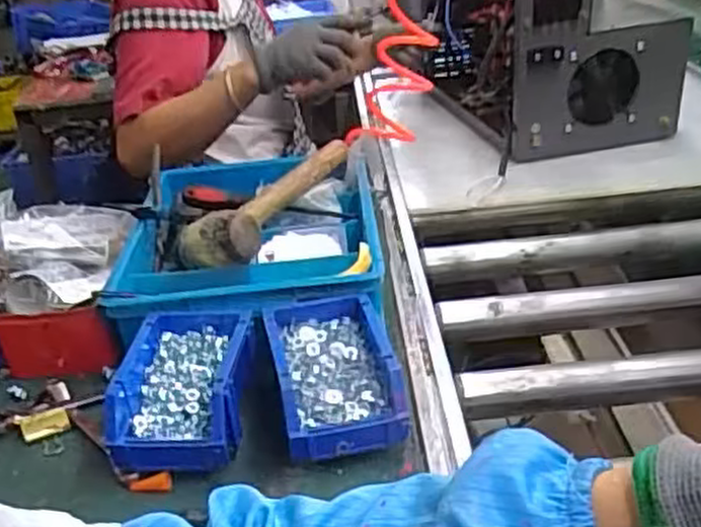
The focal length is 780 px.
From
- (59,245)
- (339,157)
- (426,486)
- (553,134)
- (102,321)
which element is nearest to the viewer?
(426,486)

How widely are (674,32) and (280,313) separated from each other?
88.0cm

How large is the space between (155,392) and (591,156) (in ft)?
3.043

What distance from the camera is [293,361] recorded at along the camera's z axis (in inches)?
27.73

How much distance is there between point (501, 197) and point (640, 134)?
299 mm

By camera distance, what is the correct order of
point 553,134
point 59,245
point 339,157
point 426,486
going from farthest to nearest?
point 553,134 > point 339,157 > point 59,245 > point 426,486

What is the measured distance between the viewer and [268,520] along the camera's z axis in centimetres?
32.5

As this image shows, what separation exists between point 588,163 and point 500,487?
1.151 m

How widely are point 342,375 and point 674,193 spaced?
76.5 centimetres

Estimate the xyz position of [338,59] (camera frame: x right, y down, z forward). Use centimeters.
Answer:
(-1.7, -27.9, 114.4)

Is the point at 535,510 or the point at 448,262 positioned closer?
the point at 535,510

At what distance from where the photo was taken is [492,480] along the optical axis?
0.884ft

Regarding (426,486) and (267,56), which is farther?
(267,56)

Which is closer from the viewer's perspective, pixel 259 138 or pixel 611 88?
pixel 611 88

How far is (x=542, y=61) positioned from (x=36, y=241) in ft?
2.685

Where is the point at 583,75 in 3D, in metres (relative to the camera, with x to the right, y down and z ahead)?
(0.367, -0.288, 1.293)

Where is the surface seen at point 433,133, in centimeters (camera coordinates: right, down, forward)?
(16.0, -24.6, 157.7)

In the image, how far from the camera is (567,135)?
133.7cm

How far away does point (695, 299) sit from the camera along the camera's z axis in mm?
954

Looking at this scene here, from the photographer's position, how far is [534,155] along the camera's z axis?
1.345m

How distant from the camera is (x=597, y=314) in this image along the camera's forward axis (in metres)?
0.931

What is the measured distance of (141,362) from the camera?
70.3 cm

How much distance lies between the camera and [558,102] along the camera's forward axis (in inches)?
51.68
